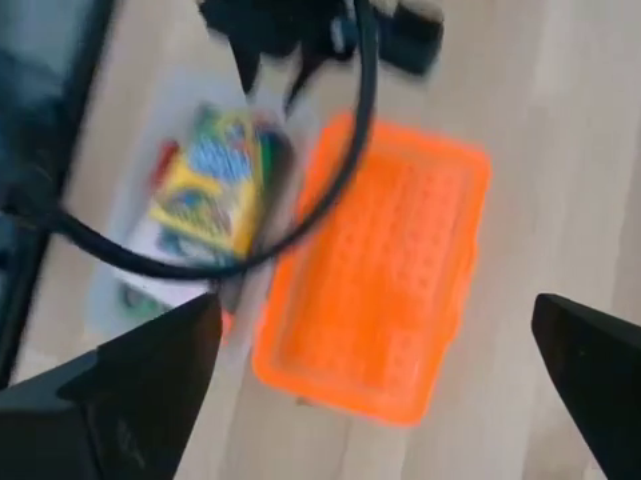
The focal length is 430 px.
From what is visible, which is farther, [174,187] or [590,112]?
[590,112]

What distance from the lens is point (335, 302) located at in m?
0.36

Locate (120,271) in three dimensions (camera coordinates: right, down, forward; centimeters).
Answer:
(-16.1, 2.5, 35.7)

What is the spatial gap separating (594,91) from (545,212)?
12.1 cm

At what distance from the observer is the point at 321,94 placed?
387 mm

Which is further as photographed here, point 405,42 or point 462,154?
point 462,154

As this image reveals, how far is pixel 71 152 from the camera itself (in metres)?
0.39

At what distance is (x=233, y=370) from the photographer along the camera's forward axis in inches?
14.33

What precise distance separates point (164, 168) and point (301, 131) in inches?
4.78

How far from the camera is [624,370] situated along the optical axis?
0.08 m

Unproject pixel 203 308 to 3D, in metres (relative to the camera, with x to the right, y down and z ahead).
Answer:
(-0.027, 0.016, 0.103)

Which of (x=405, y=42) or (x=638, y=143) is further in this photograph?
(x=638, y=143)

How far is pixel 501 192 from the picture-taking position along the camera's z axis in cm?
37.0

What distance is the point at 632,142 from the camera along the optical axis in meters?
0.37

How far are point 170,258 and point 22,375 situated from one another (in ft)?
0.55

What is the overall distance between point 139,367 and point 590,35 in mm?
462

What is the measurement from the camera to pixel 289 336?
1.177ft

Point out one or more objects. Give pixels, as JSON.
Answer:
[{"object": "black cable", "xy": [362, 120]}]
